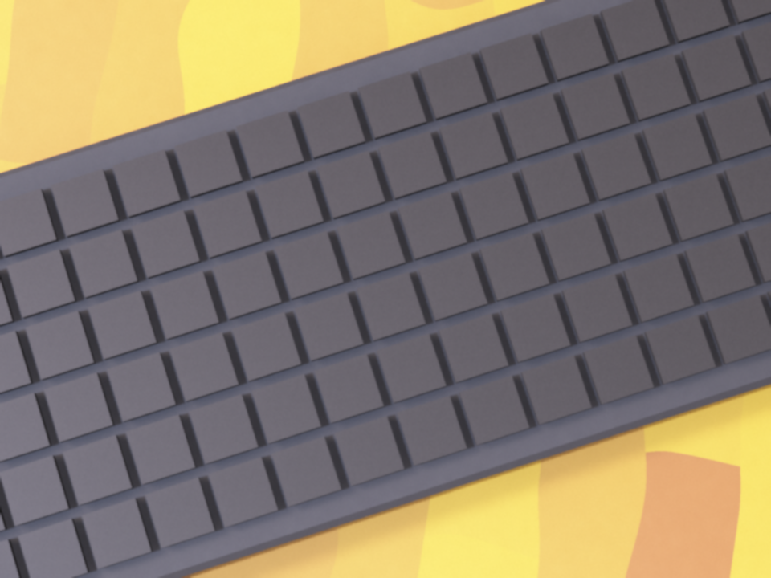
Q: In the actual world, the spot at 388,522 is how far from the spot at 556,176 (mm)? Write numbers in words.
A: one hundred fourteen millimetres
Q: how far is the spot at 703,452 from the spot at 552,220 in real life
Answer in mm. Write numbers in words.
A: eighty-three millimetres
Q: Tell me the distance from the viewpoint to the spot at 252,18. Answer in mm. Write numbers in words.
A: five hundred forty-one millimetres
Q: How far does the camera sit from the spot at 556,176 (mm)? Write numbers in words.
A: five hundred seventeen millimetres
Q: Let me know the depth of the spot at 552,220. Answer in mm. Write numbers in words.
A: five hundred eighteen millimetres
Q: The spot at 671,125 is how far from the spot at 252,18 (mm)? Write numbers in words.
A: one hundred thirty-two millimetres
Q: Would the spot at 7,133 be more than 400 millimetres from the camera in this shot?
A: yes
Q: Determine whether the spot at 388,522 is located at a distance greater than 1000 millimetres from the camera.
A: no
